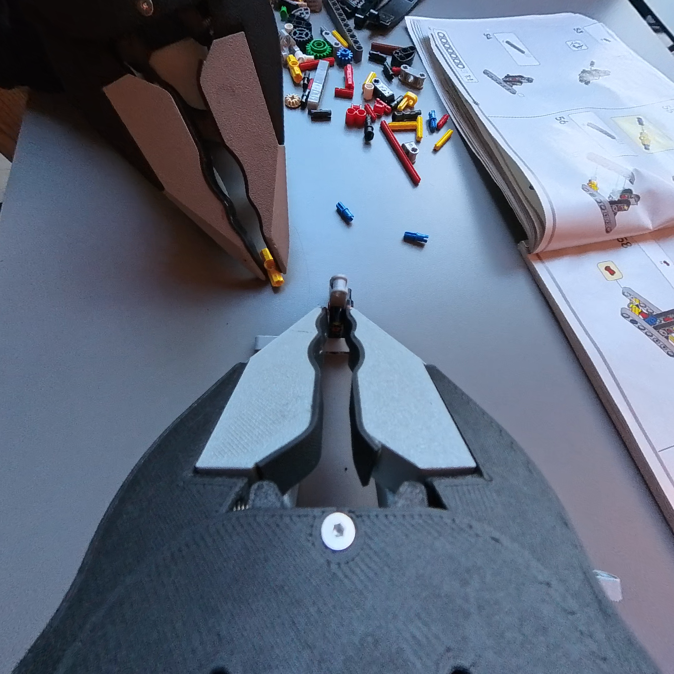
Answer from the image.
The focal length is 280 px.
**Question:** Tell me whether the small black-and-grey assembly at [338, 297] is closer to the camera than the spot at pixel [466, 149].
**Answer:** Yes.

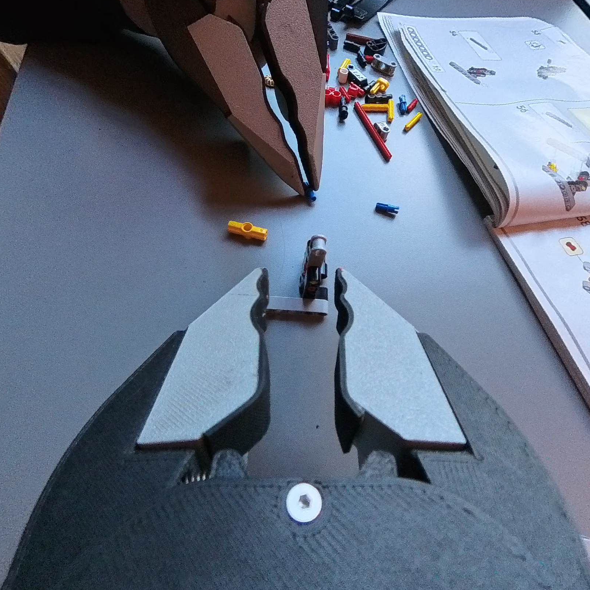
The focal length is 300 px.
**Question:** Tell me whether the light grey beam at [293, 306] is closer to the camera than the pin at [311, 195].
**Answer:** Yes.

